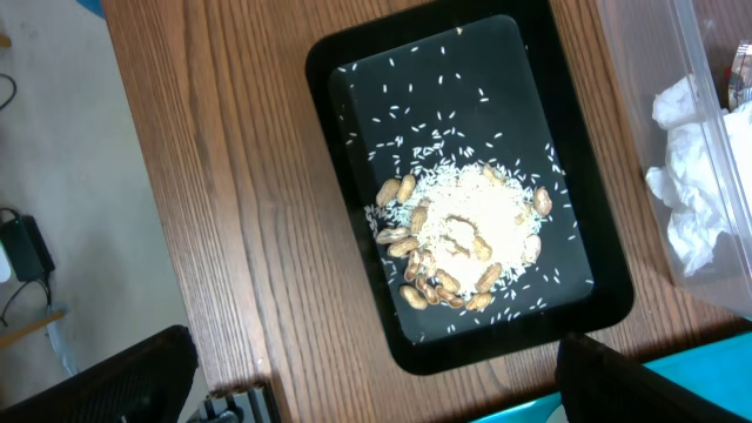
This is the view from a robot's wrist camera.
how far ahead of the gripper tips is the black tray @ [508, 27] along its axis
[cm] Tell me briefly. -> About 28.0 cm.
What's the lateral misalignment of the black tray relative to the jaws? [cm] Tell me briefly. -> 10.9 cm to the right or so.
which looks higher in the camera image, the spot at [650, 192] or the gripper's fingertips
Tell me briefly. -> In the camera image, the spot at [650, 192] appears higher than the gripper's fingertips.
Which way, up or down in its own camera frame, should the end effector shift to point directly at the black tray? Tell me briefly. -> Needs to go up.
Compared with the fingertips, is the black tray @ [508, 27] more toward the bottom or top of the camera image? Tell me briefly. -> The black tray @ [508, 27] is closer to the top edge than the fingertips.
